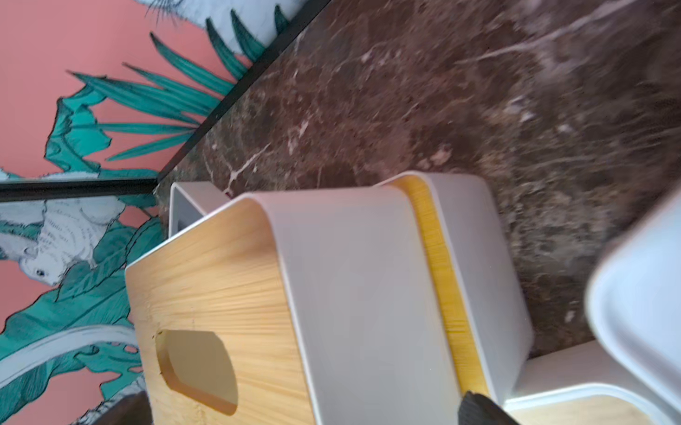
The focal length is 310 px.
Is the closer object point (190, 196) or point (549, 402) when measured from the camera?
point (549, 402)

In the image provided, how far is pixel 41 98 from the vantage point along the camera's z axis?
360 mm

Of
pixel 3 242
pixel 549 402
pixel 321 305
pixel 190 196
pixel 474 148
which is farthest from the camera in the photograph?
pixel 3 242

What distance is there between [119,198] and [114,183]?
0.036m

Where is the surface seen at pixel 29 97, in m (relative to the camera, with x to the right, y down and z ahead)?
(-0.391, -0.137, 0.352)

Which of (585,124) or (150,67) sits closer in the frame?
(585,124)

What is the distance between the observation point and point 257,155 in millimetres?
408

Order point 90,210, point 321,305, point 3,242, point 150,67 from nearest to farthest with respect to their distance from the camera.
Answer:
point 321,305 → point 150,67 → point 3,242 → point 90,210

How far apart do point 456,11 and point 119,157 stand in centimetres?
60.4

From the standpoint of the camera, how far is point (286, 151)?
1.214ft

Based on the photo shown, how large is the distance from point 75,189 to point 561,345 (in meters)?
0.811

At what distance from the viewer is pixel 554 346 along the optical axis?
0.221 meters

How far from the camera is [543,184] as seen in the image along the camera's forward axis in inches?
8.58

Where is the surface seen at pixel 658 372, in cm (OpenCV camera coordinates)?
(11.3, 5.5, 12.6)

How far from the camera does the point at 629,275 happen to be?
0.128 metres

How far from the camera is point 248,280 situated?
0.107 m

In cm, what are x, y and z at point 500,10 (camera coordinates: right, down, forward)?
(10.1, -12.1, 22.5)

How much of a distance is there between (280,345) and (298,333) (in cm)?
1.0

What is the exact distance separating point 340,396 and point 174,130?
0.557 meters

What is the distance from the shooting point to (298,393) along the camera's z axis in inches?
3.70

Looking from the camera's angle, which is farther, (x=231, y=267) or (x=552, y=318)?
(x=552, y=318)

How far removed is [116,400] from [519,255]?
76.3 centimetres

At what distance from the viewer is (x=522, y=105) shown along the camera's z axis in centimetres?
22.2
